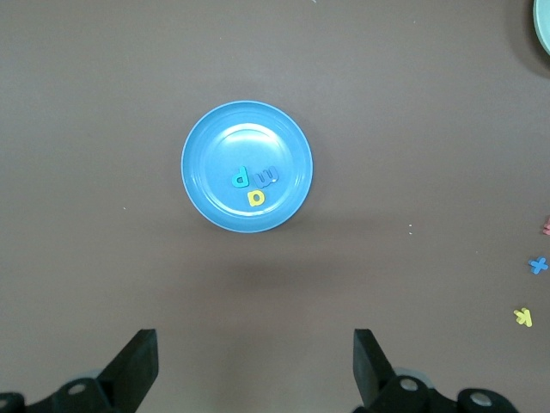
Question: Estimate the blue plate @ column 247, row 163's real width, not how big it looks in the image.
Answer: 0.195 m

